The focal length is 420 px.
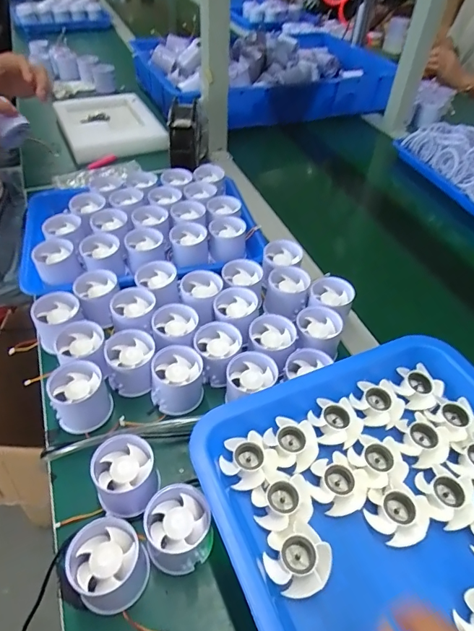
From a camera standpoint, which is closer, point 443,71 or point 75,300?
point 75,300

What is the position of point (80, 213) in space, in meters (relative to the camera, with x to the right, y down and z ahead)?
(-0.227, -0.148, 0.606)

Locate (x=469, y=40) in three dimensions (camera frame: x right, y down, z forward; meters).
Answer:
(0.740, -0.879, 1.332)

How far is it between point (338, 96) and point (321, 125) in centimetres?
9.7

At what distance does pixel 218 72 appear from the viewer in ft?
2.43

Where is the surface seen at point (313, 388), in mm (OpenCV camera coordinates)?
(67, 64, 365)

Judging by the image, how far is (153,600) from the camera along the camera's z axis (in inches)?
12.89

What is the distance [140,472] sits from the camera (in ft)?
1.18

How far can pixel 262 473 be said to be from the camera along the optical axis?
319mm

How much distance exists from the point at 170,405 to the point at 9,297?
2.179 ft

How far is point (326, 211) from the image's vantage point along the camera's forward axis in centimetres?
169.1

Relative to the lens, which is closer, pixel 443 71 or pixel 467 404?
pixel 467 404

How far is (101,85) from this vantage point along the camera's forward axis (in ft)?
3.58

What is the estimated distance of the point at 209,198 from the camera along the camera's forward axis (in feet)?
2.11

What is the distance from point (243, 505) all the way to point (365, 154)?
1171 mm

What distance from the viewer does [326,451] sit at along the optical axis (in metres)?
0.34

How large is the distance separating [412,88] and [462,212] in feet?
1.13

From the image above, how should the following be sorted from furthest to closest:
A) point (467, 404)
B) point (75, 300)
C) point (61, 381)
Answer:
point (75, 300) → point (61, 381) → point (467, 404)

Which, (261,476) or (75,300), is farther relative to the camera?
(75,300)

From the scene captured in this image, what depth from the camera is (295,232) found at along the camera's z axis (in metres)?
1.77

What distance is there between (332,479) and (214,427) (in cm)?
10.0

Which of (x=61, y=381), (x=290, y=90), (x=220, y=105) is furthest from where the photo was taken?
(x=290, y=90)

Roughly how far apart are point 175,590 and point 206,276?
33.3 centimetres
